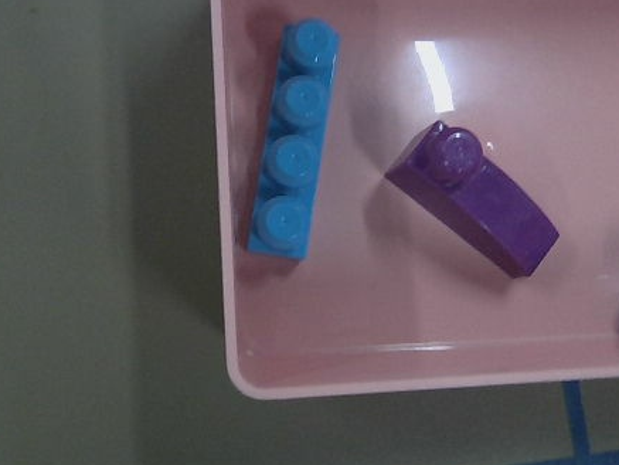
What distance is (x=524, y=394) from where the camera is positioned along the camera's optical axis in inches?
14.94

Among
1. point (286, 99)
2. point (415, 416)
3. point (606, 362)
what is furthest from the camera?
point (415, 416)

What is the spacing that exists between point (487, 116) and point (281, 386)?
0.714ft

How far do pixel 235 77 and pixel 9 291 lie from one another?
0.559 ft

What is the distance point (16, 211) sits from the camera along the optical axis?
346mm

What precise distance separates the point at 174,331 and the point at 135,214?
67 millimetres

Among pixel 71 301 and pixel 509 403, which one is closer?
pixel 71 301

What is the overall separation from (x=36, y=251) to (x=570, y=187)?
1.005 ft

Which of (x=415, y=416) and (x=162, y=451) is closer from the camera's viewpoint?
(x=162, y=451)

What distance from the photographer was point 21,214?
34.7 centimetres

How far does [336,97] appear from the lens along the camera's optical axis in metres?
0.382

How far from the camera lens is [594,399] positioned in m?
0.386

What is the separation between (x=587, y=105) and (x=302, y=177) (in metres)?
0.190

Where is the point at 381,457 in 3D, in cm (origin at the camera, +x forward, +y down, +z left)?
(36.2, 12.3, -3.9)

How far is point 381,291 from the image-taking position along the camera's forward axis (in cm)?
37.3

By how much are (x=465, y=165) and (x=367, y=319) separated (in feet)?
0.332

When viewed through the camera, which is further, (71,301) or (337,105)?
(337,105)

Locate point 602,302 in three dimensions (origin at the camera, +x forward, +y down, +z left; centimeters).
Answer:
(39.2, 4.1, -17.1)

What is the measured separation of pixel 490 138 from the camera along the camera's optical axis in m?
0.393

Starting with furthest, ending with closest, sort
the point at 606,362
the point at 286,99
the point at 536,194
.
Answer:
the point at 536,194, the point at 286,99, the point at 606,362

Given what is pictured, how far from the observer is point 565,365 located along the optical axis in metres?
0.296

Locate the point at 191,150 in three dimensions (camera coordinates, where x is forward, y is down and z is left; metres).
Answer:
(0.365, -0.045, 0.066)

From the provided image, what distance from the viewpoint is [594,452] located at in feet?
1.254
